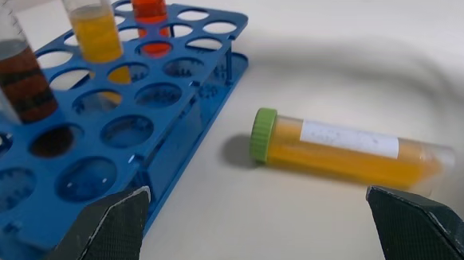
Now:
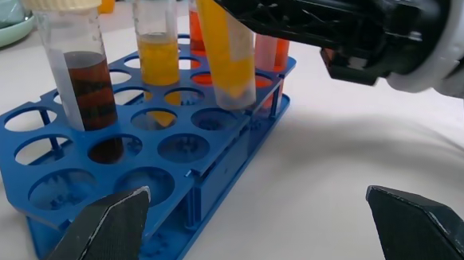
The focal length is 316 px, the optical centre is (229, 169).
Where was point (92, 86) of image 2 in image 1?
[20, 75]
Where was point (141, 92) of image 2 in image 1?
[87, 72]
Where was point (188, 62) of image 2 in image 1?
[135, 31]
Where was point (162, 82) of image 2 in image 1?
[104, 58]
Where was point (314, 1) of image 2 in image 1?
out of view
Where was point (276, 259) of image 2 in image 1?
[231, 231]
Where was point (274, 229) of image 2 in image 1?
[230, 200]
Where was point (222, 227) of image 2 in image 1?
[179, 204]
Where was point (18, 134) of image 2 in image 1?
out of view
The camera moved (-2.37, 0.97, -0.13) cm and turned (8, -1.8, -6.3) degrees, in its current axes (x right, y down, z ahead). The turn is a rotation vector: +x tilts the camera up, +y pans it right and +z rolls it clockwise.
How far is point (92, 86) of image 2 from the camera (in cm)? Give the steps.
Match in image 1: (20, 75)
Lens distortion: small
With the camera's turn undone = (20, 75) rotated by (-8, 1.8, 6.3) degrees = (49, 102)
Shift in x = 49 − 92 = -43 px
Pixels from centre = 49 − 229 = -180 px
Depth = (focal length × move right − pixels from centre × move ahead) ÷ shift = (316 × (-2.37) − (-180) × (-0.13)) ÷ (-43) = (-748.92 − 23.4) ÷ (-43) = -772.32 ÷ (-43) = 18.0 cm
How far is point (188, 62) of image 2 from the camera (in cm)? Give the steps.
Match in image 1: (135, 31)
Lens distortion: small
With the camera's turn undone = (135, 31) rotated by (-8, 1.8, 6.3) degrees = (163, 73)
Shift in x = 163 − 188 = -25 px
Pixels from centre = 163 − 229 = -66 px
Depth = (focal length × move right − pixels from centre × move ahead) ÷ shift = (316 × (-2.37) − (-66) × (-0.13)) ÷ (-25) = (-748.92 − 8.58) ÷ (-25) = -757.5 ÷ (-25) = 30.3 cm
